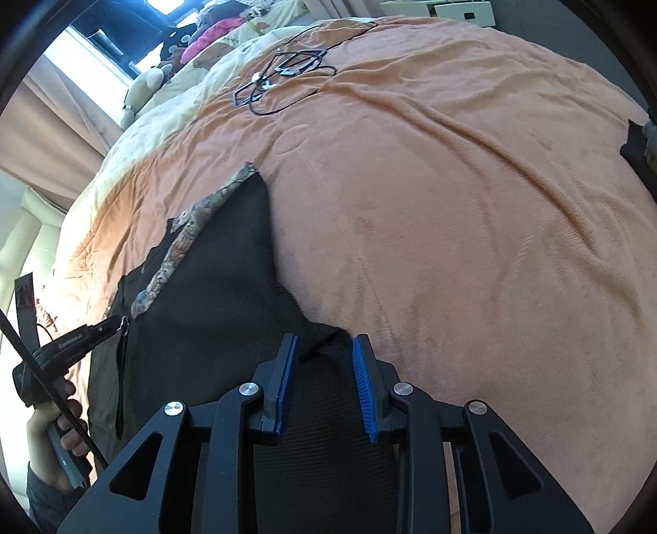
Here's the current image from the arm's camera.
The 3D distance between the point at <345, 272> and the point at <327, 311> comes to 2.9cm.
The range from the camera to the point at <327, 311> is 17.5cm.
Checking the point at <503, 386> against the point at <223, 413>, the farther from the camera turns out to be the point at <503, 386>.
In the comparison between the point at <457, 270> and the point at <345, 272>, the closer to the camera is the point at <457, 270>.
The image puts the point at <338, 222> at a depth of 19.7cm.
